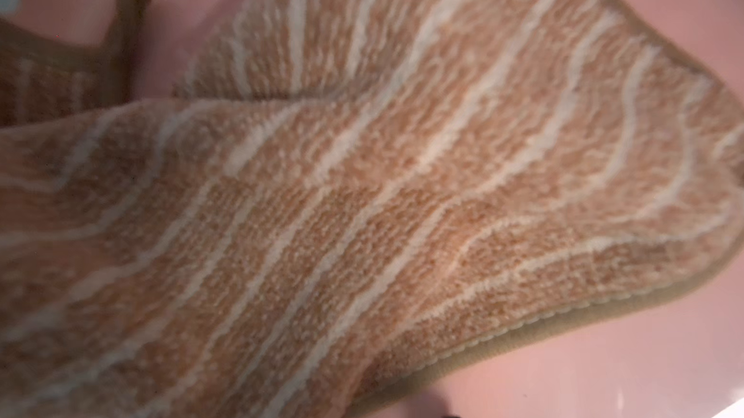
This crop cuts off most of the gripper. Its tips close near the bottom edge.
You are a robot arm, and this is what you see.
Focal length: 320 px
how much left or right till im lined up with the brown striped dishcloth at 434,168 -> 1.4 centimetres to the right
